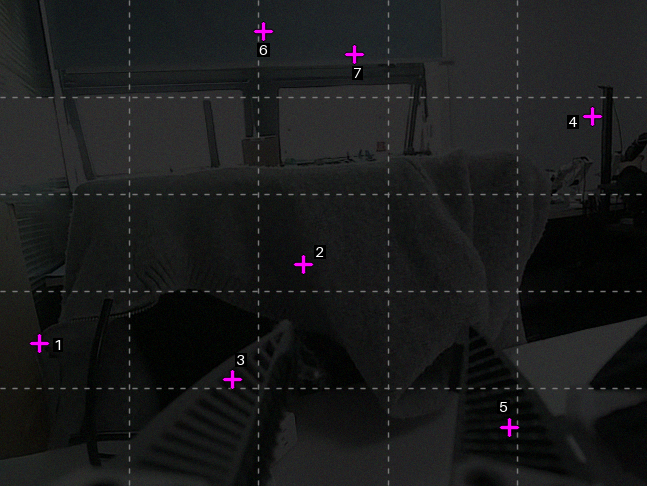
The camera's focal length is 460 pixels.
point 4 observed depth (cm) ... 278
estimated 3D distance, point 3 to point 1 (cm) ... 37
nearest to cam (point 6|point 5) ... point 5
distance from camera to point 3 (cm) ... 10
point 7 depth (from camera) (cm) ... 238
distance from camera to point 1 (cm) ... 39
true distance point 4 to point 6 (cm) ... 202
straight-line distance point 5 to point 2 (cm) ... 34
